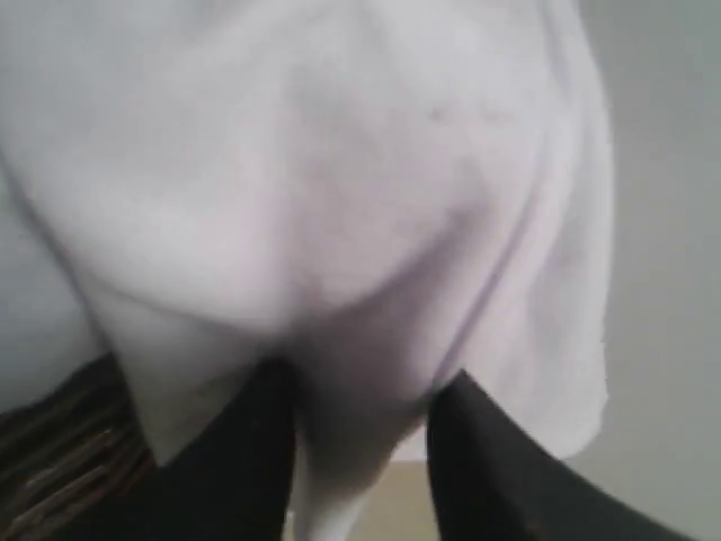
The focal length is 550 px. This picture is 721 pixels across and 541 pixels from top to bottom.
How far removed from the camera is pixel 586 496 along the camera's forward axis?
0.233 ft

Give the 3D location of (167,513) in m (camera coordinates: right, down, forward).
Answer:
(-0.022, 0.031, 0.065)

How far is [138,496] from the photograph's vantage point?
69 millimetres

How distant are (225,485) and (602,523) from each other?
0.151 feet

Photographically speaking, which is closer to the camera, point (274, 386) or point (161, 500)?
point (161, 500)

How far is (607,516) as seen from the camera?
6.6cm

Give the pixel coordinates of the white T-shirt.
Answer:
[338,168]

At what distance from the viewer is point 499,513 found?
2.66 inches

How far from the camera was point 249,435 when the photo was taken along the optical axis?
86 mm

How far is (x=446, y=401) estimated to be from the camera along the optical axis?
9.8 cm

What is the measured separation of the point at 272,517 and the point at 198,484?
0.89 inches

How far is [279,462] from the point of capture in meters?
0.094

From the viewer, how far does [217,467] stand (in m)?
0.077

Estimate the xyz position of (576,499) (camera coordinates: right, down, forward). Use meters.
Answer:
(0.027, 0.031, 0.070)
